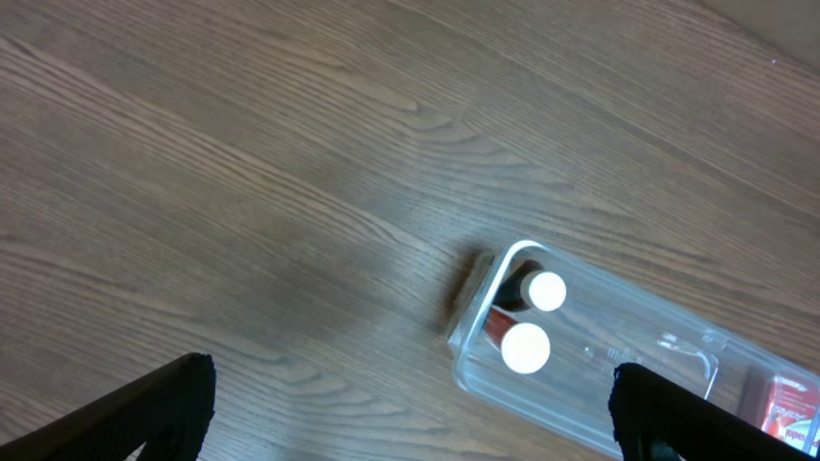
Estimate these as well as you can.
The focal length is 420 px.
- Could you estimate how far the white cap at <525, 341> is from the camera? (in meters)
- 0.284 meters
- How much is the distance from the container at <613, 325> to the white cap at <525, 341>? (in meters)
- 0.209 meters
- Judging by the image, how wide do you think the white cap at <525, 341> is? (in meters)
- 0.034 meters
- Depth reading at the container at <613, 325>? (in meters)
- 0.441 meters
